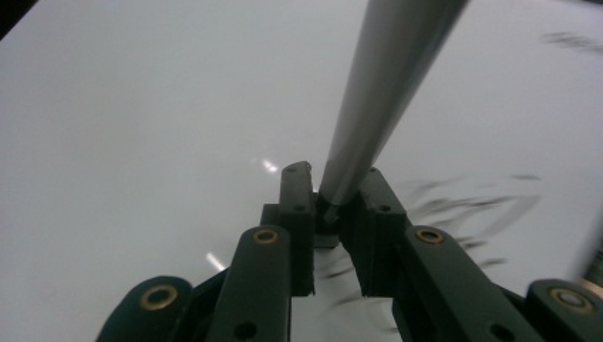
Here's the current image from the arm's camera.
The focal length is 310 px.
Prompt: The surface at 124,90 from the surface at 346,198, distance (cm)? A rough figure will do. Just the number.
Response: 17

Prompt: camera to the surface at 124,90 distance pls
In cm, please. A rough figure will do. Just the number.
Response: 19

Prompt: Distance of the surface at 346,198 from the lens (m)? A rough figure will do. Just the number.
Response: 0.09

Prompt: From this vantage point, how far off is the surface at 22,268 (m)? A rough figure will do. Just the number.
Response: 0.16

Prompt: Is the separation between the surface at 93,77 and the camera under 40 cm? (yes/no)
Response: Yes.

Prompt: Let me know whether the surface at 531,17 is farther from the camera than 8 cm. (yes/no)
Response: Yes.

